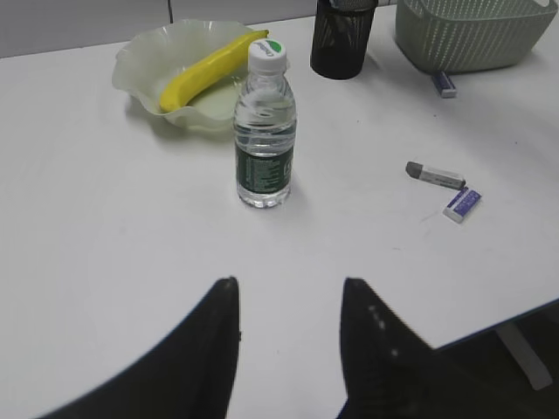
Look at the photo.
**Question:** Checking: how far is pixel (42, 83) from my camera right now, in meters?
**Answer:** about 0.572 m

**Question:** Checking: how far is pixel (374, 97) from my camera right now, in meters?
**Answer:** about 0.592 m

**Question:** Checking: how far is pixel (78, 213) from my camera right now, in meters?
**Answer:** about 0.435 m

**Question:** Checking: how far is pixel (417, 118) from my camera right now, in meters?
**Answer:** about 0.567 m

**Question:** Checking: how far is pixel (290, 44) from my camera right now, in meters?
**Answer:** about 0.671 m

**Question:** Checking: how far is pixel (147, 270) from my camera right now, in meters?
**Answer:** about 0.397 m

